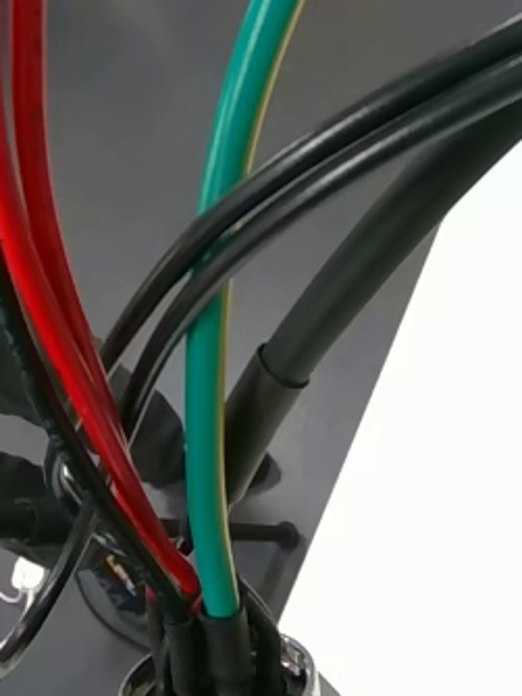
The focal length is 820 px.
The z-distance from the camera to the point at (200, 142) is 227 centimetres.
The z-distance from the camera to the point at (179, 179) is 220 centimetres.
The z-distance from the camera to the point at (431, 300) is 61 centimetres.
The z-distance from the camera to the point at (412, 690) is 44 centimetres.
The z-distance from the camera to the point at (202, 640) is 10 centimetres.
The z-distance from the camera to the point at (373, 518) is 52 centimetres.
